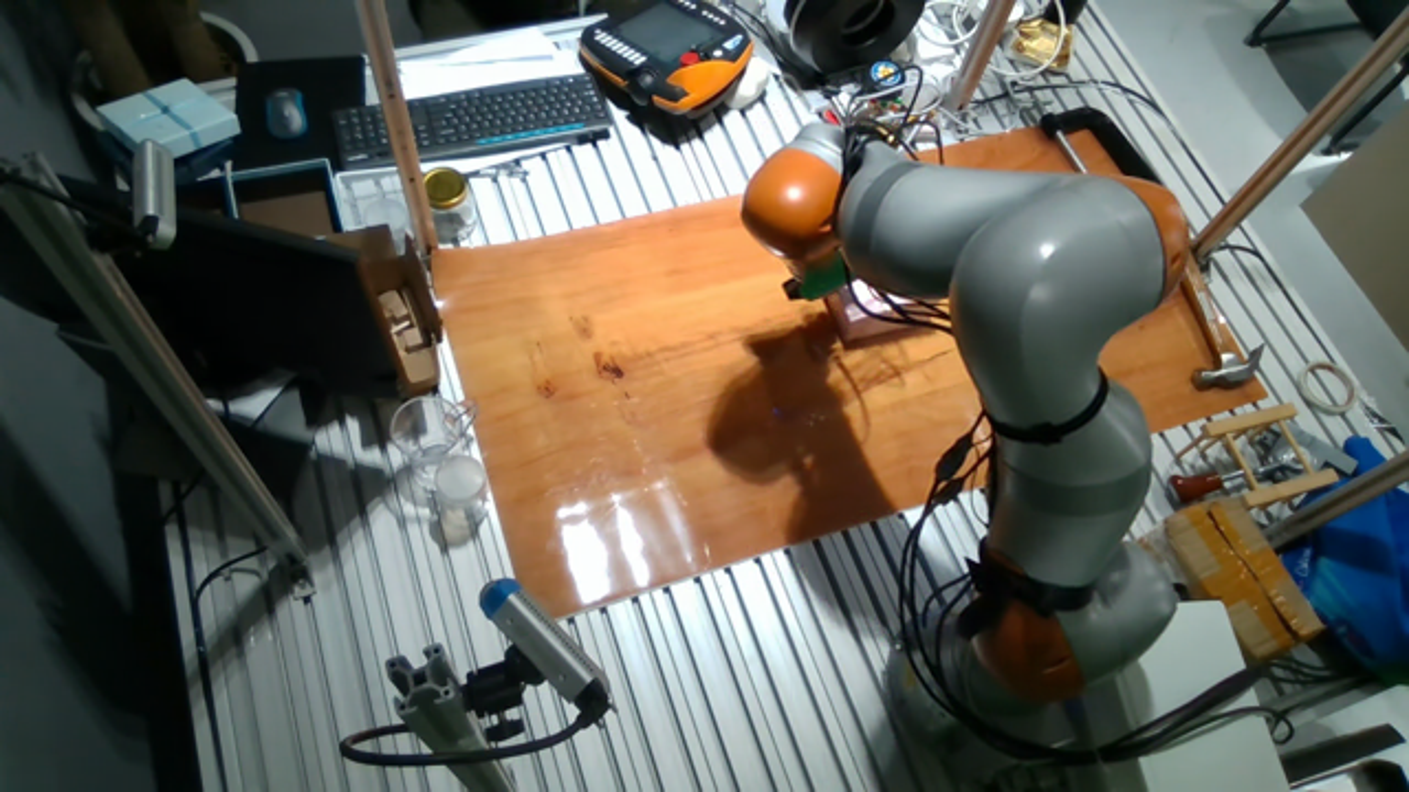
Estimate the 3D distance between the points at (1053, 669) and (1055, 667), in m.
0.003
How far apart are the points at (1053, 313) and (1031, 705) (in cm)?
41.7
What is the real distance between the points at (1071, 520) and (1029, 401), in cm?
14.1
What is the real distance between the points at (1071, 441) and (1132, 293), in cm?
13.6
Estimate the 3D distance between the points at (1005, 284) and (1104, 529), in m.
0.268
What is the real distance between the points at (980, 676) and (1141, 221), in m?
0.466
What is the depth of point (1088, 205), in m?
0.806
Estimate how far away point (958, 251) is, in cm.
93.2
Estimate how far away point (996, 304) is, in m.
0.788
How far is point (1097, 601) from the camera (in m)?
0.937
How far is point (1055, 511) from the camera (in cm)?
90.1
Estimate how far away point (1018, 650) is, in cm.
95.0
